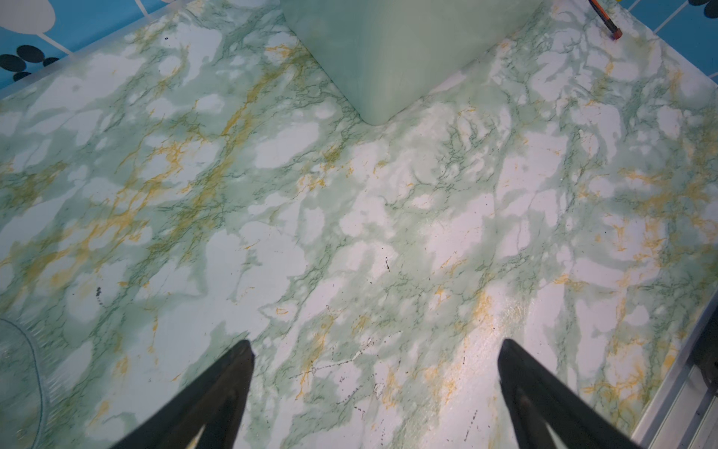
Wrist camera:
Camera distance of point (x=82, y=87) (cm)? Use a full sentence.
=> Point (x=82, y=87) has a depth from the camera of 29.8 cm.
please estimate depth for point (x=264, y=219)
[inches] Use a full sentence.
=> Point (x=264, y=219) appears at a camera distance of 10.9 in.
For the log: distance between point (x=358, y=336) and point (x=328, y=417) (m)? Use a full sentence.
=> The 3D distance between point (x=358, y=336) and point (x=328, y=417) comes to 0.071 m.
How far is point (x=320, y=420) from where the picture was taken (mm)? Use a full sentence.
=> From the viewpoint of this photo, point (x=320, y=420) is 234 mm away.
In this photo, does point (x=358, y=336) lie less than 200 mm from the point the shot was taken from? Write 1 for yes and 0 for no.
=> 0
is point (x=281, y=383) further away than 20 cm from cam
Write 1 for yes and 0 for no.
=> 1
